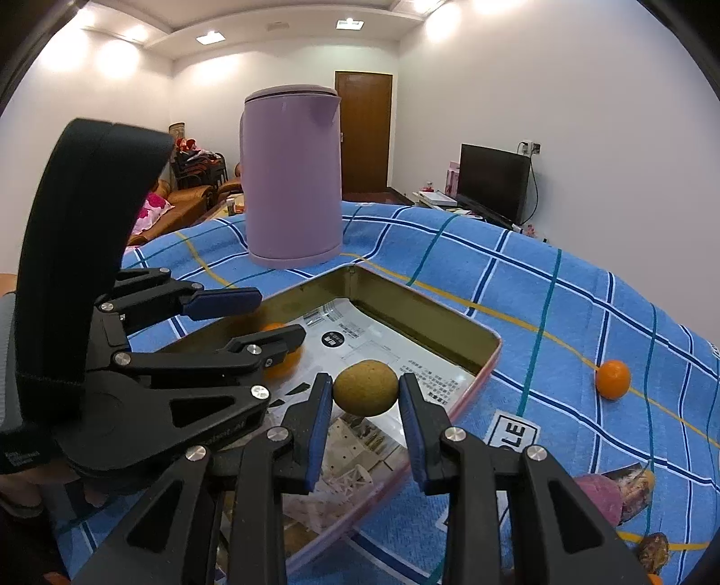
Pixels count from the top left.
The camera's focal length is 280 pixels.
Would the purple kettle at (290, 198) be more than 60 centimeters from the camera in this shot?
No
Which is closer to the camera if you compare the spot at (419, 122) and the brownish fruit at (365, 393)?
brownish fruit at (365, 393)
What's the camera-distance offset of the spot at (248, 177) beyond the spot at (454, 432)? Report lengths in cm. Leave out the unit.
22.2
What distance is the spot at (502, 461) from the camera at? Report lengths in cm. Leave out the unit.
6.5
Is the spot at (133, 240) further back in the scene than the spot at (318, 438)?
Yes
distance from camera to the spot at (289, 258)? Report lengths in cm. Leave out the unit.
33.4
